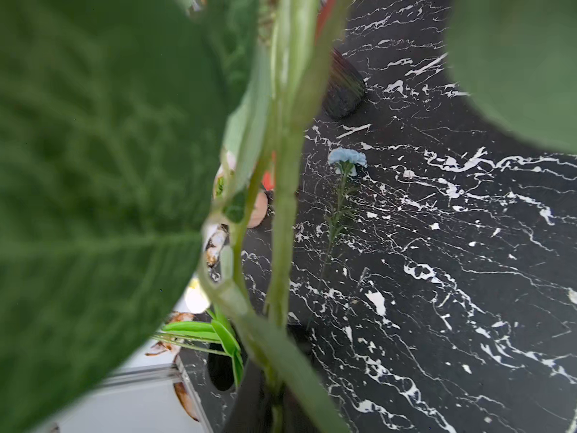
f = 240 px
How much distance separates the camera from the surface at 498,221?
35.2 cm
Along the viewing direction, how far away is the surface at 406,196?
43.7 cm
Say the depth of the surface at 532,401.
29.5 cm
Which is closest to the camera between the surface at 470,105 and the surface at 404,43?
The surface at 470,105
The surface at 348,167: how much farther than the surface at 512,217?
15.8 cm
